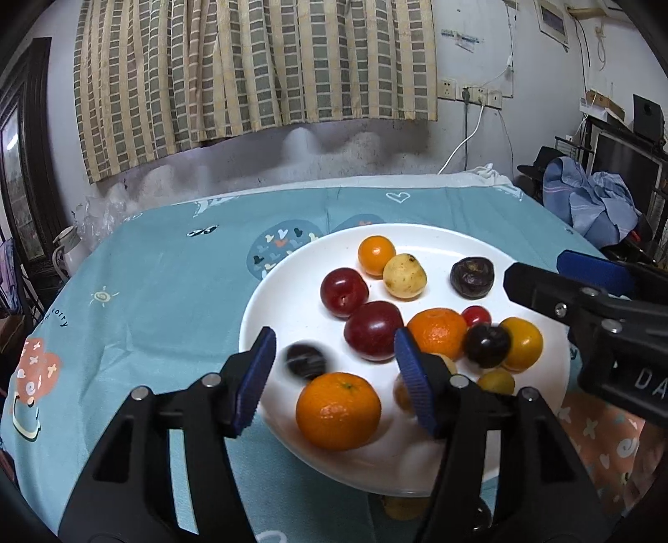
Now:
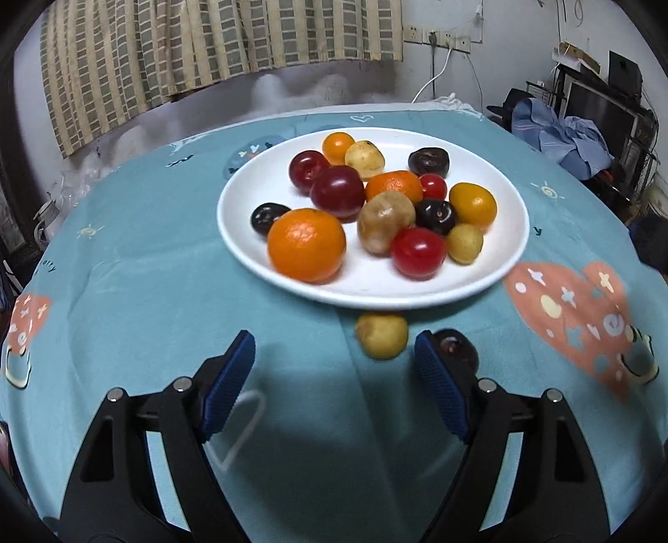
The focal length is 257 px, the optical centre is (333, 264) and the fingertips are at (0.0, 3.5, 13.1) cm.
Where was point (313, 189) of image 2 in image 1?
[347, 325]
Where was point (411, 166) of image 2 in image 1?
[453, 281]
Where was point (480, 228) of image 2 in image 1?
[522, 373]
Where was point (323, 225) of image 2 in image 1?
[358, 403]
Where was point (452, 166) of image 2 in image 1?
[496, 281]
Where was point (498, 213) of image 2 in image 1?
[543, 351]
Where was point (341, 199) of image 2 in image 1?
[380, 347]
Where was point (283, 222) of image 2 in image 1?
[315, 395]
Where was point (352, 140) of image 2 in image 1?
[391, 249]
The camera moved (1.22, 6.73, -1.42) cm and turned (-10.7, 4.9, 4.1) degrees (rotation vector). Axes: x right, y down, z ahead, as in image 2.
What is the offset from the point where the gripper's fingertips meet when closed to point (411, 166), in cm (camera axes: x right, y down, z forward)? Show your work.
Match in image 1: (453, 281)
Lens distortion: too large to triangulate
Estimated depth ≈ 24.5 cm
Right of the camera ≈ 8.0 cm
Down from the camera ≈ -10.2 cm
Offset = (right, down, depth) - fingertips = (8.0, -10.2, 24.5) - (0.0, 3.5, 13.1) = (8.0, -13.7, 11.4) cm
Between the fingers? no
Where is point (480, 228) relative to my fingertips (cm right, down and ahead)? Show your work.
Match in image 1: (522, 373)
Lens distortion: too large to triangulate
Estimated depth ≈ 16.7 cm
Right of the camera ≈ 10.9 cm
Down from the camera ≈ -2.7 cm
Offset = (right, down, depth) - fingertips = (10.9, -2.7, 16.7) - (0.0, 3.5, 13.1) = (10.9, -6.2, 3.6) cm
Between the fingers? no
